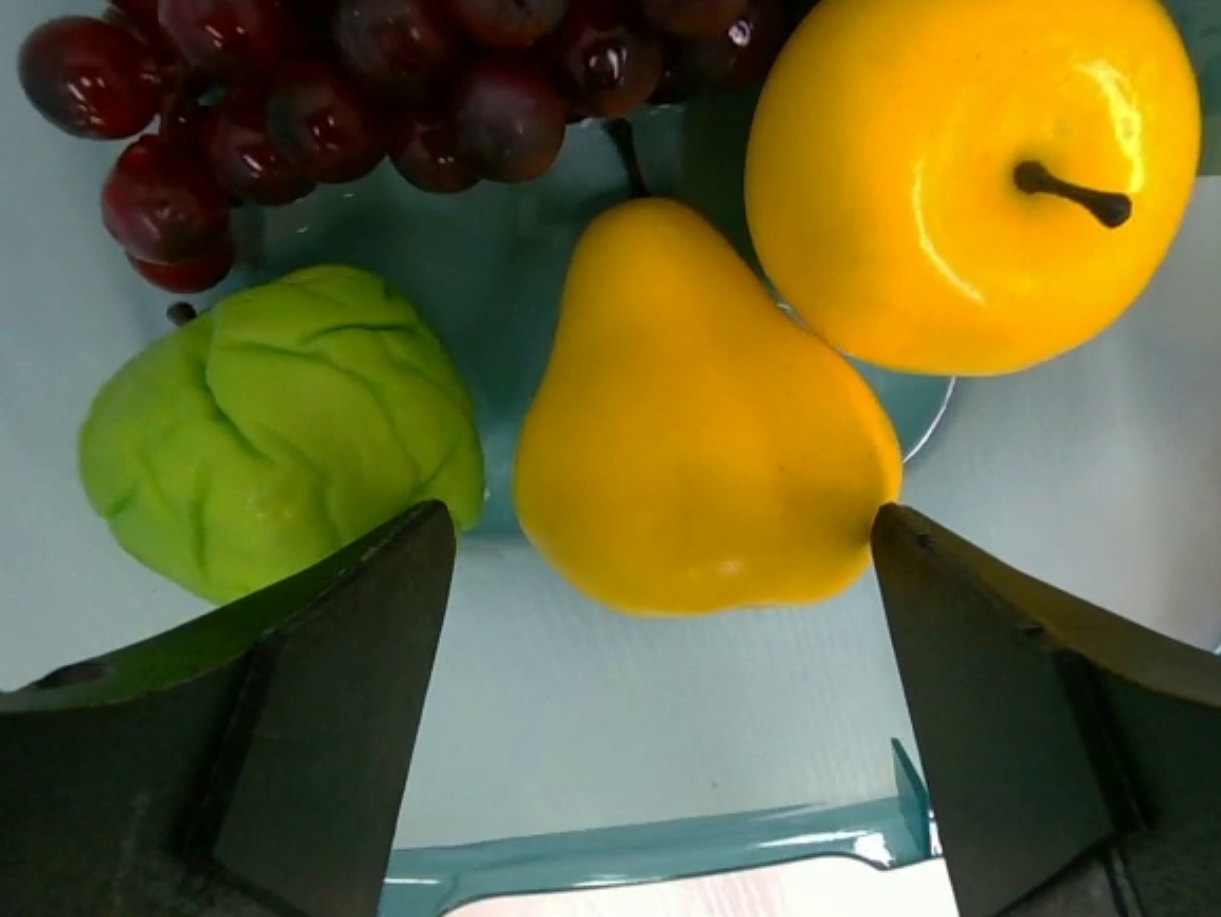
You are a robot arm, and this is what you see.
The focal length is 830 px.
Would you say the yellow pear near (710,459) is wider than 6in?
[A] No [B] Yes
[A] No
